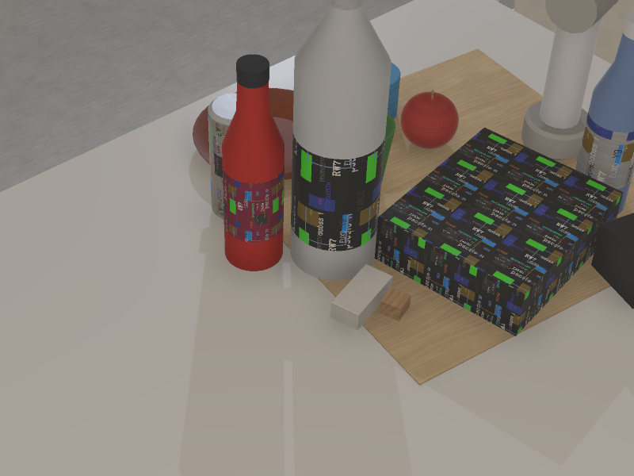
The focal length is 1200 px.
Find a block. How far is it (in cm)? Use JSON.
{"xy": [395, 304], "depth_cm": 115.8}
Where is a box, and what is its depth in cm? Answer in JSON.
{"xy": [360, 297], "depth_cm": 115.6}
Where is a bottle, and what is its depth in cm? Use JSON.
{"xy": [253, 173], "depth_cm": 112.7}
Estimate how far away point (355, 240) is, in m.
1.175
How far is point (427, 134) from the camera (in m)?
1.332
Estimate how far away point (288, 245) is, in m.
1.241
